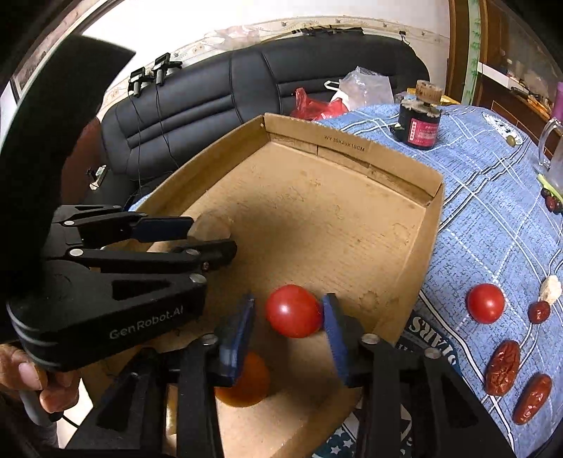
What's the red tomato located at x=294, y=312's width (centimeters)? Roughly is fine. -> About 3 centimeters.
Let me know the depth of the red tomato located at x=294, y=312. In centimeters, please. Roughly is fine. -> About 10 centimeters.
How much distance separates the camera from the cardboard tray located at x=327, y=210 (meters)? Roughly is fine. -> About 0.18 meters.
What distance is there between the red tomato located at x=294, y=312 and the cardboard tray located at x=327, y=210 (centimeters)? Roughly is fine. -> About 10 centimeters.
